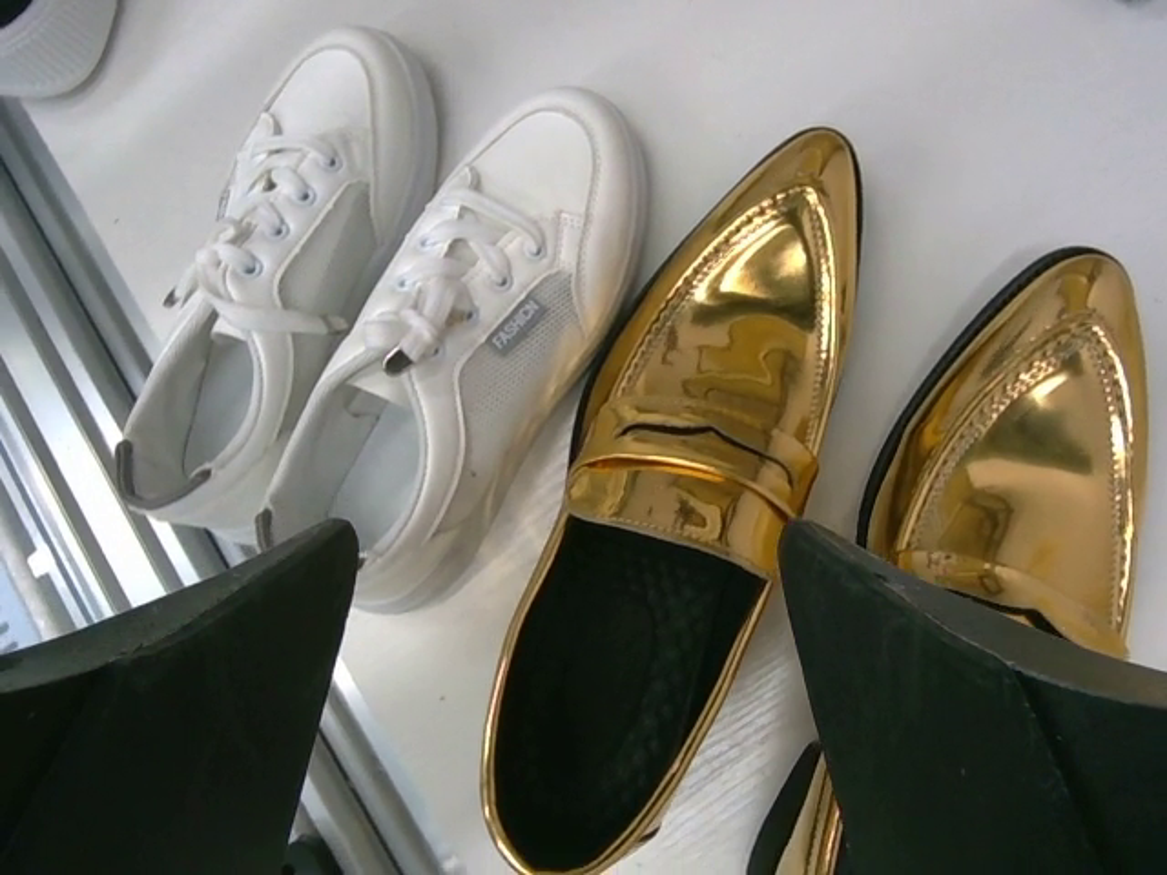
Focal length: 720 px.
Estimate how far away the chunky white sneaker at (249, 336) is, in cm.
31.0
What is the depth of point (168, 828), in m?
0.082
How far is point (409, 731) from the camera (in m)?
0.322
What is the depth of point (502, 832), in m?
0.208
